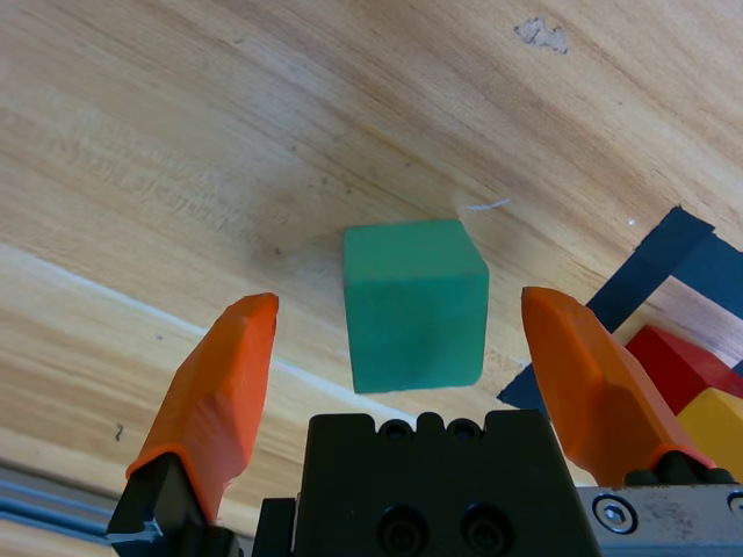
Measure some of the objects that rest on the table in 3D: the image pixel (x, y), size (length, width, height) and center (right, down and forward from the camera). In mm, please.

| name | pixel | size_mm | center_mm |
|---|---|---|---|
| green cube | [416, 293] | [39, 39, 41] | [12, 6, 150] |

